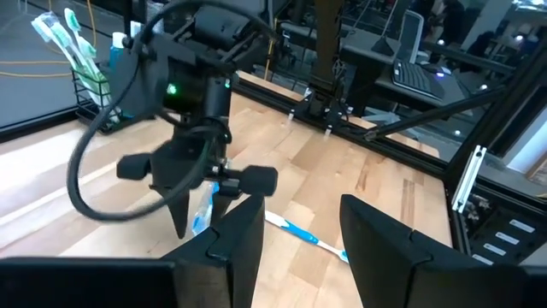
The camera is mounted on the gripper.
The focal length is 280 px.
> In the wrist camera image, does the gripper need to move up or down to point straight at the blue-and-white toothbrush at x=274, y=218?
It's down.
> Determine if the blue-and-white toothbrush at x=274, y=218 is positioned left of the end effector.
yes
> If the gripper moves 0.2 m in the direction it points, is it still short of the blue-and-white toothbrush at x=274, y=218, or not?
yes
